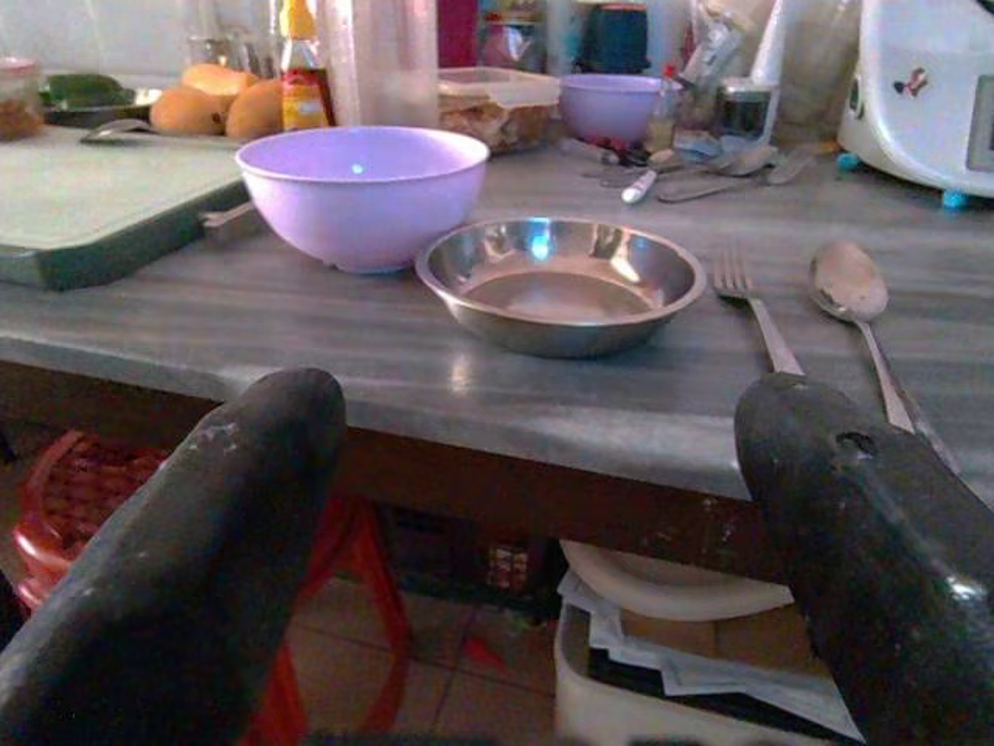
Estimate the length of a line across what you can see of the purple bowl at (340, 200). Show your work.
True size ≈ 12.1 cm
Edges: (255, 204), (477, 194)
Size in the image = √((477 − 255)² + (204 − 194)²) = 222 px
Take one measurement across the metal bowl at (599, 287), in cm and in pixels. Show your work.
True size ≈ 12.9 cm
Edges: (429, 287), (704, 287)
Size in the image = 704 − 429 = 275 px
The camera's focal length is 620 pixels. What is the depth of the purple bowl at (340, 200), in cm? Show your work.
Depth = focal length × true size ÷ size in the image = 620 × 12.1 ÷ 222 = 33.8 cm
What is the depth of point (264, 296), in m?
0.342
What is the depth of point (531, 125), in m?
0.636
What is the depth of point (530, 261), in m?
0.352
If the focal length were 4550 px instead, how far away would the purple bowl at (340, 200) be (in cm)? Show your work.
Depth = focal length × true size ÷ size in the image = 4550 × 12.1 ÷ 222 = 248.0 cm
